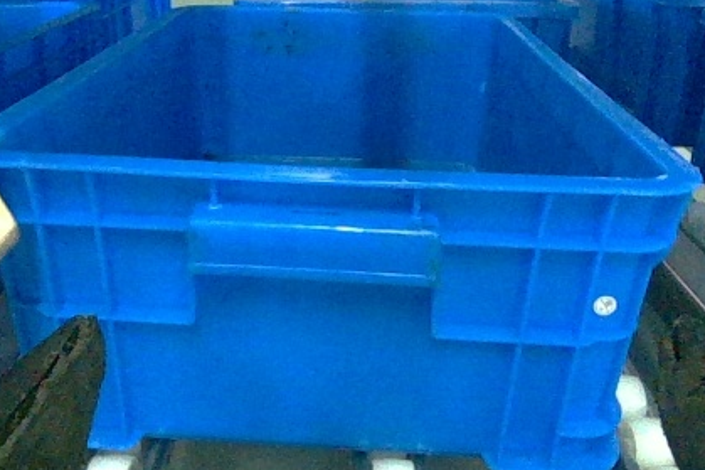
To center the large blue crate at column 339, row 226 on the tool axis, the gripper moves 0.2 centimetres to the left and 7.8 centimetres down.
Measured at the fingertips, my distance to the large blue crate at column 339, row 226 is 16.9 centimetres.
